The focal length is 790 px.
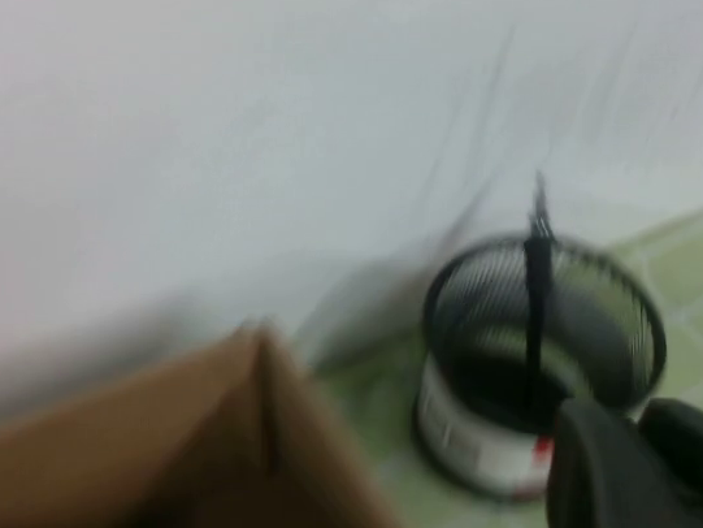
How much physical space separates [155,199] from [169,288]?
0.174ft

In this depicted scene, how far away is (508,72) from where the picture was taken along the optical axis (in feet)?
1.047

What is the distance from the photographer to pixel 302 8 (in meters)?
0.250

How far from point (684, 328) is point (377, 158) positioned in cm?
21.4

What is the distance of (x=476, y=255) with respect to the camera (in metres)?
0.367

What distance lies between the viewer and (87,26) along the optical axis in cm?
22.2

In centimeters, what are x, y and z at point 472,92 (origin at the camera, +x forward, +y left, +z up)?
(31.9, -4.8, 6.8)

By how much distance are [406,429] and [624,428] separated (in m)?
0.306

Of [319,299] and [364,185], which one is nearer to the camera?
[364,185]

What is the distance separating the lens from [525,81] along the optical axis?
328 mm

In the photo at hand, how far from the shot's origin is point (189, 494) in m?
0.360

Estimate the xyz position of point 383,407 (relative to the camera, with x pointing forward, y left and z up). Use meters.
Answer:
(0.406, -0.017, -0.075)

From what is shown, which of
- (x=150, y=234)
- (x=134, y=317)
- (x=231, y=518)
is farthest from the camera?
(x=231, y=518)

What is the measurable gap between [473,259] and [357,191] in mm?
67

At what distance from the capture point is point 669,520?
77 mm

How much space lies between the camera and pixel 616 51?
1.111 ft

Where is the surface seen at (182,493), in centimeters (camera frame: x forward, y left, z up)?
(36.2, 7.9, -10.7)

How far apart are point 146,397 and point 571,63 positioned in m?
0.215

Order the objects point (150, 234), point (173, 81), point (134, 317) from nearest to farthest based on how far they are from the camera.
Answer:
point (173, 81)
point (150, 234)
point (134, 317)

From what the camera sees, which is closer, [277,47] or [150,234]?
[277,47]

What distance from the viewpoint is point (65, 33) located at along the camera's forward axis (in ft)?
0.722

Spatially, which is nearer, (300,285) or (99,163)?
(99,163)

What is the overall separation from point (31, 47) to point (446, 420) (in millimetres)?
223
